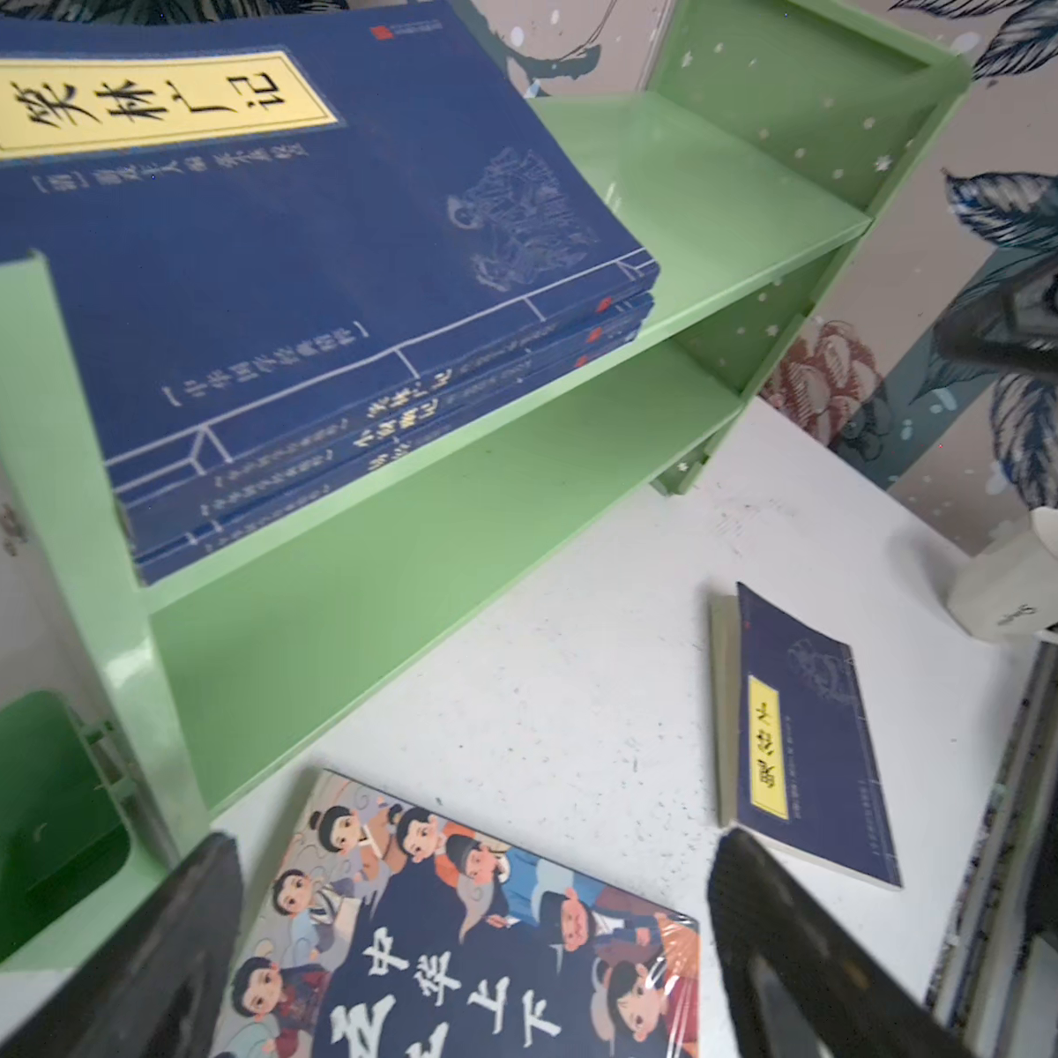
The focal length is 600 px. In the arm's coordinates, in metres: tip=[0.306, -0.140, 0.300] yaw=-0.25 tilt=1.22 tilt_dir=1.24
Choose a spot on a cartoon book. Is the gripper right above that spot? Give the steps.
Cartoon book: pixel (454, 962)
Going straight down, the gripper lands at: (354, 1024)
Error right in the picture ≈ 0.048 m
Error up in the picture ≈ 0.024 m
Picture right, in the arm's axes = (cos(yaw), sin(yaw)) = (cos(-0.25), sin(-0.25)) = (0.969, -0.247)
Picture up, in the arm's axes = (-sin(yaw), cos(yaw)) = (0.247, 0.969)
Move = error right × picture right + error up × picture up = 0.048 × (0.969, -0.247) + 0.024 × (0.247, 0.969) = (0.052, 0.011) m
Goal = tip + move = (0.306, -0.140) + (0.052, 0.011) = (0.358, -0.129) m
Distance to move = √(0.052² + 0.011²) = 0.053 m
Lined up (within 0.02 m)? 0.053 ≥ 0.02, so no
